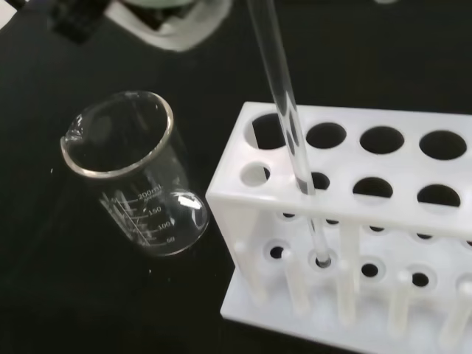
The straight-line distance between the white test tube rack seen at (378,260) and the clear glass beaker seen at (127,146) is 7 inches.
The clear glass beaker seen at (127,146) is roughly 2 inches across.
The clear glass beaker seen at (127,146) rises 4 inches from the table.
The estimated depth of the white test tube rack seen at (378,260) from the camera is 11 inches.
